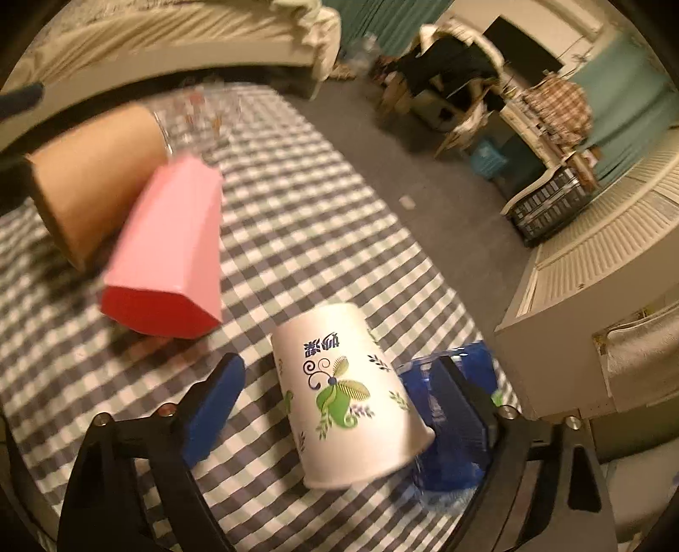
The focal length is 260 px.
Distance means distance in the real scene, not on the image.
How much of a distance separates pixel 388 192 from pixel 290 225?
1.091 m

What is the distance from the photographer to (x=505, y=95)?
1333mm

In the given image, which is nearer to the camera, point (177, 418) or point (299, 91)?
point (177, 418)

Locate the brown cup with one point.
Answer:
(93, 178)

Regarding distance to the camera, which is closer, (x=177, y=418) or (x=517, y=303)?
(x=177, y=418)

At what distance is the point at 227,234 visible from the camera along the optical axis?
17.3 cm

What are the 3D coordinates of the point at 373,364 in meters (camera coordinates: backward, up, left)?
(-0.114, -0.036, -0.015)

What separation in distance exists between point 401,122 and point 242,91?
6.028ft

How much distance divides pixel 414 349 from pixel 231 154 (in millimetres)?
236

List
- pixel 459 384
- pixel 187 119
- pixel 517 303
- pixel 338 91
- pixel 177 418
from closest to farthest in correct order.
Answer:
pixel 177 418
pixel 459 384
pixel 187 119
pixel 517 303
pixel 338 91

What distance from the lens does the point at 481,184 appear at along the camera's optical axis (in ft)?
5.908

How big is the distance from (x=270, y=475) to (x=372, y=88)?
8.427ft

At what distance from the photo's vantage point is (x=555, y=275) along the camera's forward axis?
1.101 metres

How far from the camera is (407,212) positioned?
117.1cm

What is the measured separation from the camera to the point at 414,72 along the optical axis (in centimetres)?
104.2

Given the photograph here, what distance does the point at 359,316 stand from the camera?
0.439 feet

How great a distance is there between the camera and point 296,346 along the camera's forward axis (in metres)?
0.117

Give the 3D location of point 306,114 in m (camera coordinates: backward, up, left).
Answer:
(-1.223, 0.946, 0.182)
